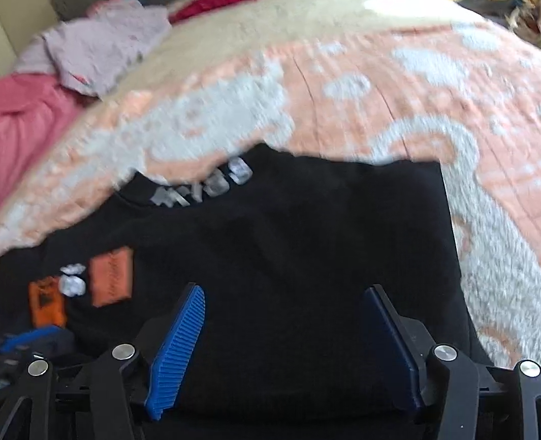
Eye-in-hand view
Seen from the camera, which is farther off, the spot at pixel (272, 230) or the spot at pixel (62, 157)?
[a] the spot at pixel (62, 157)
[b] the spot at pixel (272, 230)

[a]

Where along the depth axis is the spot at pixel (240, 254), counting from the camera?
[a] 458 mm
[b] 209 mm
[c] 1005 mm

[b]

Length of the straight line joining the spot at pixel (133, 268) and the spot at pixel (213, 421)?
[a] 15 mm
[b] 134 mm
[c] 65 mm
[d] 32 mm

[b]

Depth to the spot at pixel (265, 79), please.
[a] 425 mm
[b] 1750 mm
[c] 862 mm
[d] 3552 mm

[a]

The spot at pixel (133, 268) — depth?
[a] 81 mm
[b] 225 mm
[c] 135 mm
[d] 375 mm

[b]

Depth to the spot at pixel (213, 421), please.
[a] 139 mm
[b] 80 mm

[a]

